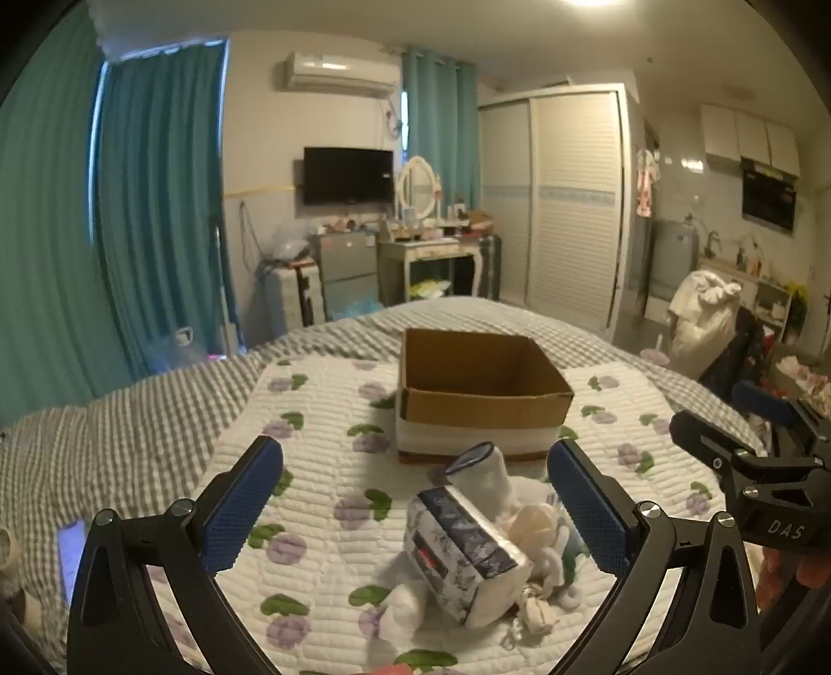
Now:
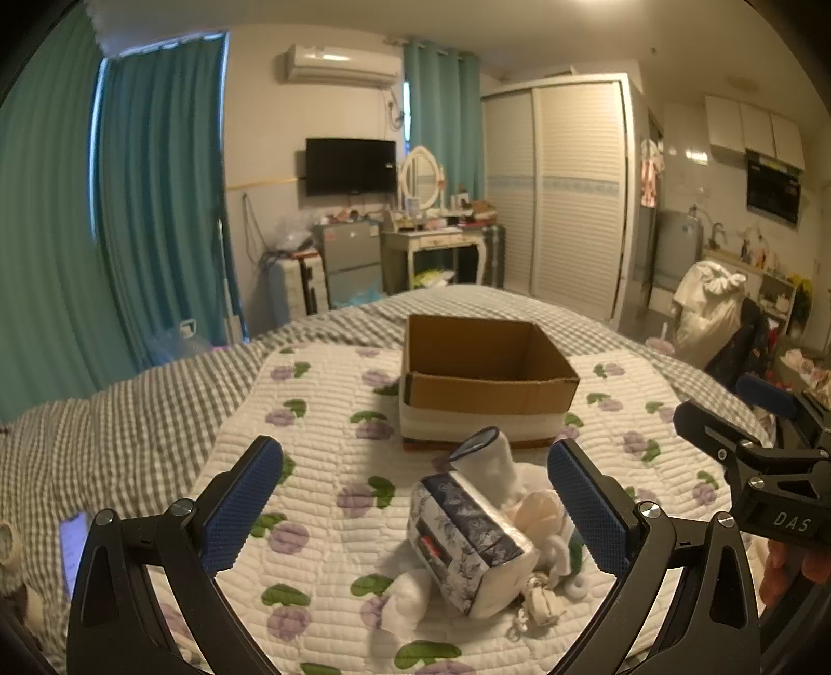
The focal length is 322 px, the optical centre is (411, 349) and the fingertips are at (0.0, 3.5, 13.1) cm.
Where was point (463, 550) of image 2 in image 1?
[458, 562]
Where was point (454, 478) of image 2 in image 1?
[449, 493]
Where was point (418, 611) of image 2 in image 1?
[415, 621]
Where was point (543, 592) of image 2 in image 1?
[536, 602]
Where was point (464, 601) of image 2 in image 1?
[459, 611]
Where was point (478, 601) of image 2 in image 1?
[473, 611]
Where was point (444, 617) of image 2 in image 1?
[441, 626]
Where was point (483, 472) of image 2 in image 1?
[478, 485]
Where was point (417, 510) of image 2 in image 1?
[413, 523]
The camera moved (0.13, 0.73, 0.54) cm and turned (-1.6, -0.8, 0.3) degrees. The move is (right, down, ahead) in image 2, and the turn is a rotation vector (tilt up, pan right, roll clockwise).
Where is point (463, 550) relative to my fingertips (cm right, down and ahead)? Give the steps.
Same point in image 1: (458, 562)
Lens distortion: too large to triangulate
Depth ~ 19.3 cm
Right of the camera ~ 3.6 cm
Down from the camera ~ 14.2 cm
Offset = (right, down, depth) - fingertips = (3.6, 14.2, 19.3) - (0.0, 3.5, 13.1) = (3.6, 10.7, 6.2) cm
Between the fingers? no
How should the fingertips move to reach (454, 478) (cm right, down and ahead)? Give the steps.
Same point in image 1: (449, 493)
Lens distortion: small
Corrected for the turn = (449, 493) rotated by (1.6, 0.8, -0.3) degrees = (454, 482)
Disparity in y = 482 - 478 = 4 px, too small to triangulate
Depth ~ 26.3 cm
Right of the camera ~ 3.7 cm
Down from the camera ~ 11.3 cm
Offset = (right, down, depth) - fingertips = (3.7, 11.3, 26.3) - (0.0, 3.5, 13.1) = (3.7, 7.8, 13.2) cm
Between the fingers? no
